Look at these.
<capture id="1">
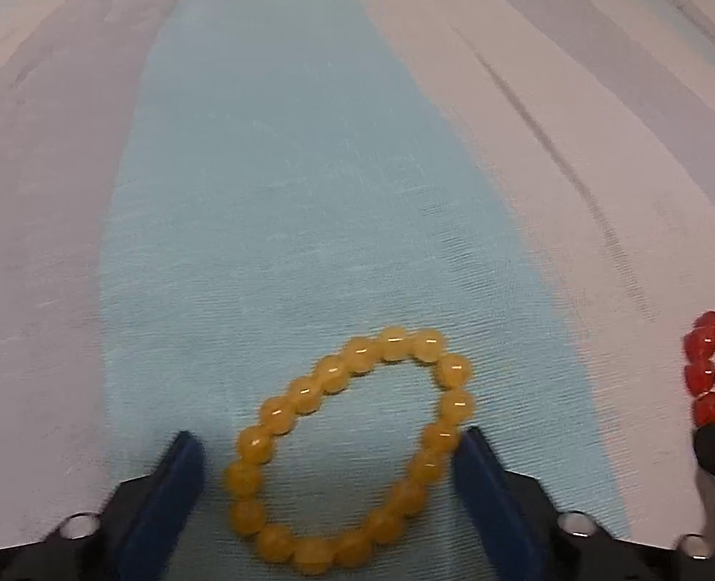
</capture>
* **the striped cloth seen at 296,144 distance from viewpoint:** 177 millimetres
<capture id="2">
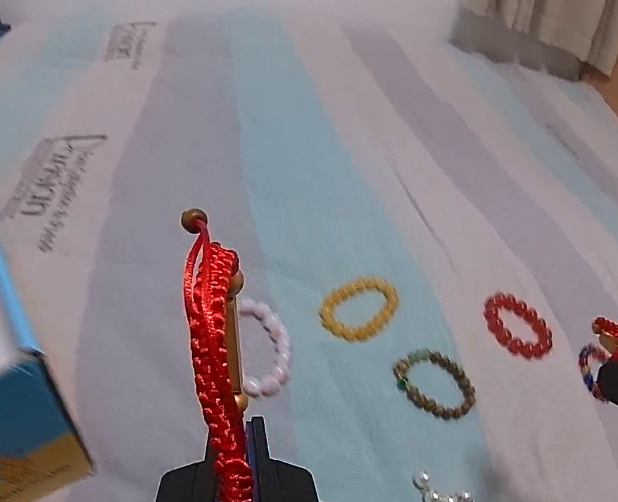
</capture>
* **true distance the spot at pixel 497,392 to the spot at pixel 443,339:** 64 millimetres
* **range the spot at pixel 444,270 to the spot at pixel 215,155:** 298 millimetres
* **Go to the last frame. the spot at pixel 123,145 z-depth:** 512 millimetres
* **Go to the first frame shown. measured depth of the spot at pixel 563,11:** 337 millimetres
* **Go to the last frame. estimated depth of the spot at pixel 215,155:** 518 millimetres
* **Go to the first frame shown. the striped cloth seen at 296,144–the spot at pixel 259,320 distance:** 84 millimetres
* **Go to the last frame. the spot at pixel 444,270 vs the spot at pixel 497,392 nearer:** The spot at pixel 497,392
